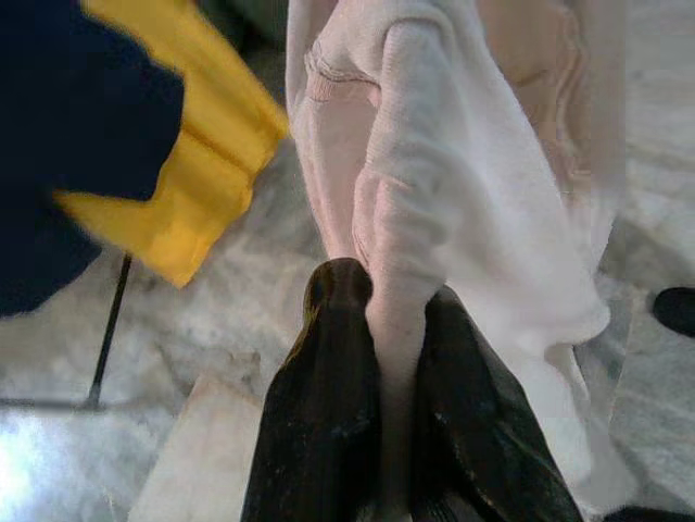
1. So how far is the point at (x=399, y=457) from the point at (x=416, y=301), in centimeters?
2.3 cm
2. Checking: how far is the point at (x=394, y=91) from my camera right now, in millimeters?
74 mm
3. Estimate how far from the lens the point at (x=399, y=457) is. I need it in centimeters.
6.5 cm
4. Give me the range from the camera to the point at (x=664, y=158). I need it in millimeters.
699 mm
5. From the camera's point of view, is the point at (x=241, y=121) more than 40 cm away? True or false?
True
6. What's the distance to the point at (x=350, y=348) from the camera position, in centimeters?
6.1 cm
